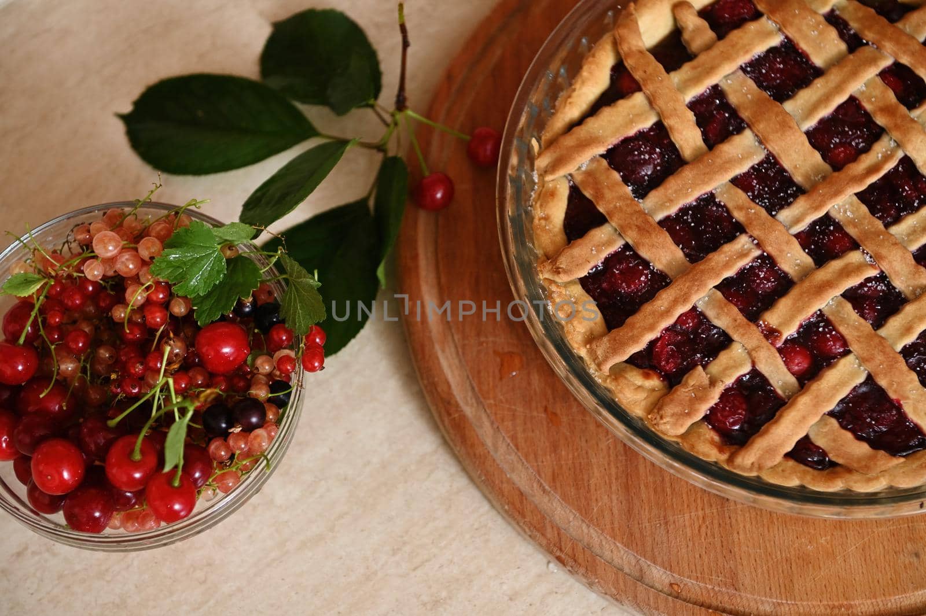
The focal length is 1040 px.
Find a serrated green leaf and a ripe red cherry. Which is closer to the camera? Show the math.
Serrated green leaf: pixel (212, 124), depth ≈ 48.3 cm
Ripe red cherry: pixel (58, 466), depth ≈ 37.4 cm
Depths: 37.4 < 48.3
Answer: ripe red cherry
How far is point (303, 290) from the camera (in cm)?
40.0
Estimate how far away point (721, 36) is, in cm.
45.5
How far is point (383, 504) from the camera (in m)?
0.473
